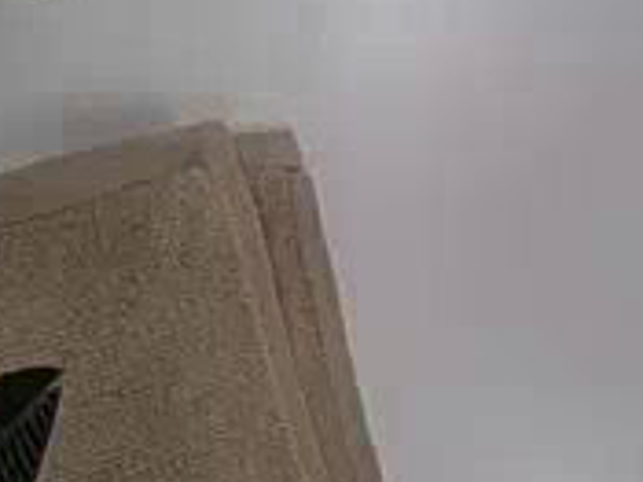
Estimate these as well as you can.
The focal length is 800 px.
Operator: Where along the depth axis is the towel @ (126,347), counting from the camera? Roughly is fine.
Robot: 25 centimetres
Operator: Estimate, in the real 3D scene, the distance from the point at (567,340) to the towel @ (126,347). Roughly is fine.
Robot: 18 centimetres
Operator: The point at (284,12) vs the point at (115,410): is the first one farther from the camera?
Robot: Yes
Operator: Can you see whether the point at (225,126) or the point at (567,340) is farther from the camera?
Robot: The point at (567,340)
